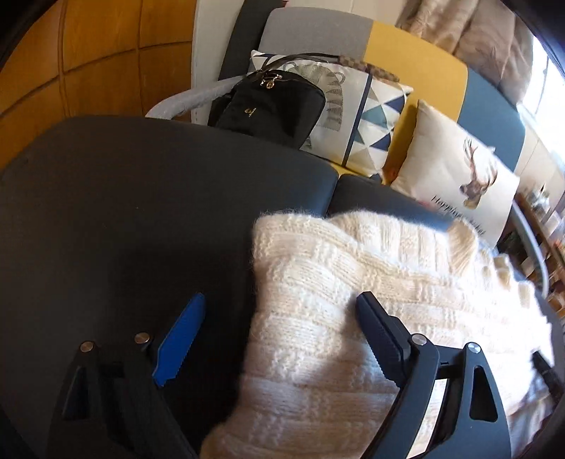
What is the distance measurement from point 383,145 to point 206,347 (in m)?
0.64

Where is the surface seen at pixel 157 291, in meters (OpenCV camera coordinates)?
(-0.078, 0.036, 0.122)

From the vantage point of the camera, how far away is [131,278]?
123mm

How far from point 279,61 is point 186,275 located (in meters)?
0.67

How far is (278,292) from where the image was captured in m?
0.10

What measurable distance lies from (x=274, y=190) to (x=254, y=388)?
0.17 metres

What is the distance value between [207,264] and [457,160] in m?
0.69

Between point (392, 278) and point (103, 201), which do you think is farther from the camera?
point (103, 201)

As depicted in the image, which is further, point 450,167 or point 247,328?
point 450,167

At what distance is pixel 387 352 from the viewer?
73 millimetres

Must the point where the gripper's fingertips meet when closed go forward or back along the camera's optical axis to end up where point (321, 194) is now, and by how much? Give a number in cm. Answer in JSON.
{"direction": "forward", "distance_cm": 7.9}

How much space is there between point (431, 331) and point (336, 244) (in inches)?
3.56

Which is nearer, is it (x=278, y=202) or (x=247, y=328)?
(x=247, y=328)

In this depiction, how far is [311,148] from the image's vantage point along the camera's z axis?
0.60 m

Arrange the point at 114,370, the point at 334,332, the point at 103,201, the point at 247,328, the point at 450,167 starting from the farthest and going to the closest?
1. the point at 450,167
2. the point at 103,201
3. the point at 247,328
4. the point at 334,332
5. the point at 114,370

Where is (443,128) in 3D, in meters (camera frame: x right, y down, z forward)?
(0.488, -0.315, 0.445)

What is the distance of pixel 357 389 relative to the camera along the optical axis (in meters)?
0.08

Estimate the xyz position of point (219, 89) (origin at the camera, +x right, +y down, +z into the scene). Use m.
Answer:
(-0.177, -0.434, 0.526)

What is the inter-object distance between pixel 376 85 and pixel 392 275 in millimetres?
571

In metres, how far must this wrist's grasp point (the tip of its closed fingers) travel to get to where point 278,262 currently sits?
0.03

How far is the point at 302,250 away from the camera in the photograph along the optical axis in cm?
11.9

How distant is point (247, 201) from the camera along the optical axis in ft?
0.61

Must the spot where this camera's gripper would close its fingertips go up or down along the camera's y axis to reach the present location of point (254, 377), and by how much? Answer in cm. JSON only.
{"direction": "down", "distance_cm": 2.8}

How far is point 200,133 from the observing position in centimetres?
26.4

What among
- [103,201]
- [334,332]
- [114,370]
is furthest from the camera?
[103,201]

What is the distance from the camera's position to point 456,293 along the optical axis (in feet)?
0.41

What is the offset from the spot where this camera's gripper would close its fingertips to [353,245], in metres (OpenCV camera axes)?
(0.049, -0.028, 0.005)
